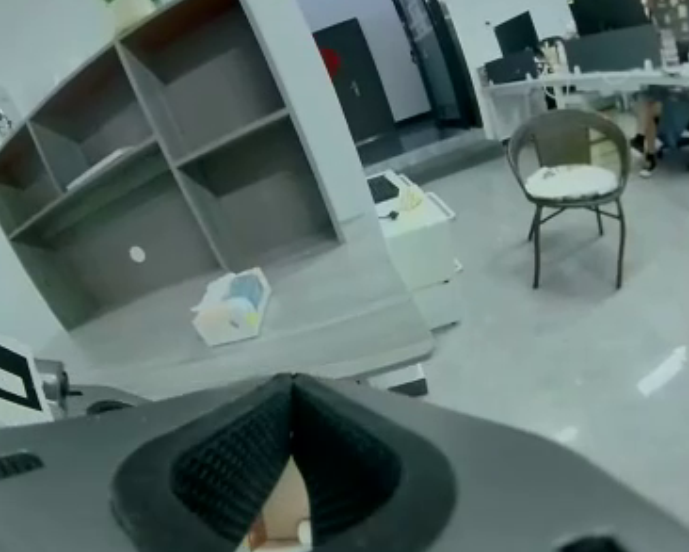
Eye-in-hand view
[request] Give the 3D distance separating the spot at pixel (337, 46) and the spot at pixel (262, 61). Roughly is fine.
[reply] Best guess: 157 in.
[request] Depth estimate for the spot at pixel (262, 61), please. Roughly is fine.
[reply] Depth: 18 in.
[request] quick q: the spot at pixel (360, 234) farther from cam than the spot at pixel (531, 119)?
[reply] no
[request] Is the spot at pixel (505, 187) nearer the camera than the spot at pixel (524, 95) is?
[reply] yes
[request] Ranking the spot at pixel (337, 46) and the spot at pixel (336, 98) by distance from the camera, which comes out farther?
[reply] The more distant is the spot at pixel (337, 46).
